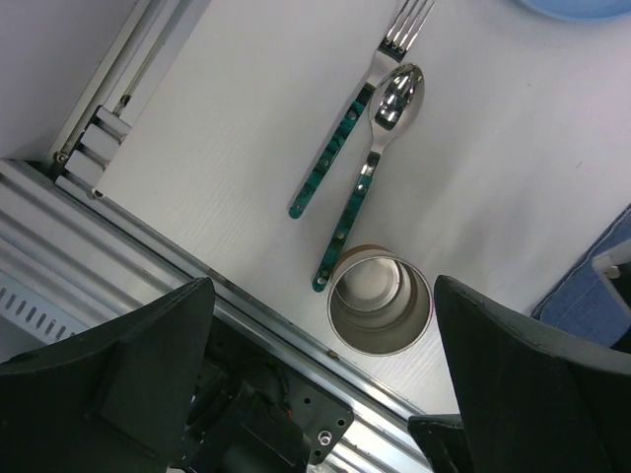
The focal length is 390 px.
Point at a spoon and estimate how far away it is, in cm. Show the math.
Location: (397, 98)
Edge pixels: (320, 291), (412, 63)
Span in the image = sqrt((412 - 320)^2 + (291 - 63)^2) = 246 px
Actual span: about 21.1 cm
Depth = focal length * actual span / span in the image = 390 * 21.1 / 246 = 33.5 cm
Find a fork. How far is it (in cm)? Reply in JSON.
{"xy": [397, 41], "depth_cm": 33.1}
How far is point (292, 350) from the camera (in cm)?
37.6
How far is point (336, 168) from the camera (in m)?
0.348
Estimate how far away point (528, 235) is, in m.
0.355
